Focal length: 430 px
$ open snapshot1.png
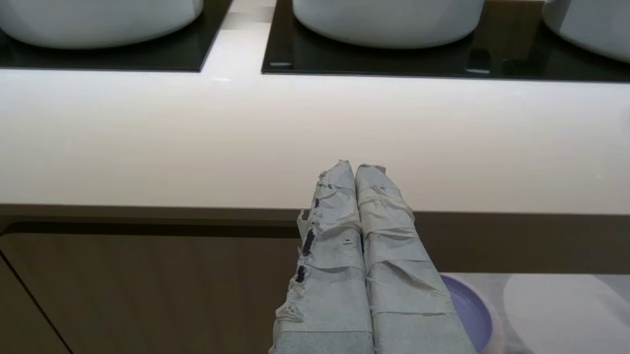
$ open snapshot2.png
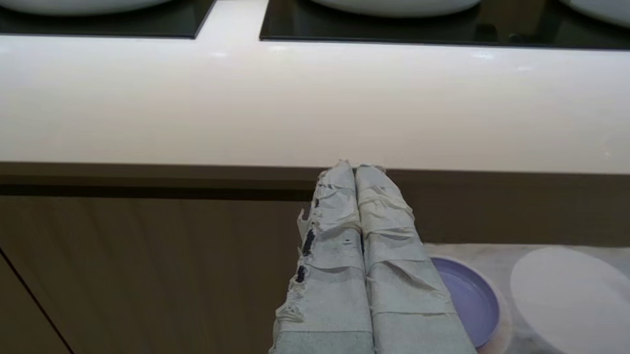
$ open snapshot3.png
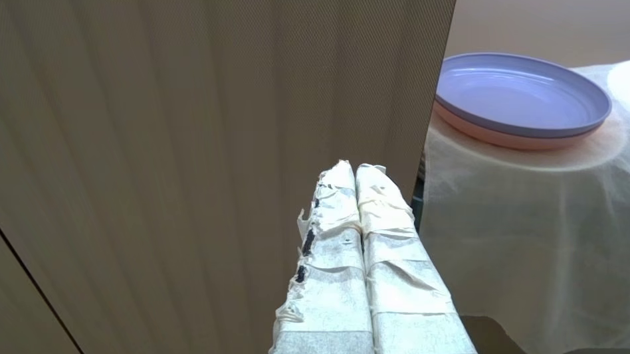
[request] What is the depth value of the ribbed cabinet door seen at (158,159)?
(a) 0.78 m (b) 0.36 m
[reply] (b)
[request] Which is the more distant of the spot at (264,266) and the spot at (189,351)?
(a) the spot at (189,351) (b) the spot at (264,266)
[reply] (a)
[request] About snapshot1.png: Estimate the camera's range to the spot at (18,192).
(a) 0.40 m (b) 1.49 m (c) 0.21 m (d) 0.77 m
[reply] (a)
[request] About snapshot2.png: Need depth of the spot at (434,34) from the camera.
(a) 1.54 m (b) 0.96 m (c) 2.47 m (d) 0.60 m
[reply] (d)
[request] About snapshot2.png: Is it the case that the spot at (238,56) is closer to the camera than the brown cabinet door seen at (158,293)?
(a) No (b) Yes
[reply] (a)
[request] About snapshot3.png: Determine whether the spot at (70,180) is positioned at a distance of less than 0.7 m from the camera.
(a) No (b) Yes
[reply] (b)
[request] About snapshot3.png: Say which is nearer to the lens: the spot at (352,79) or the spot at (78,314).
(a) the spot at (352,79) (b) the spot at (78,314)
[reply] (a)
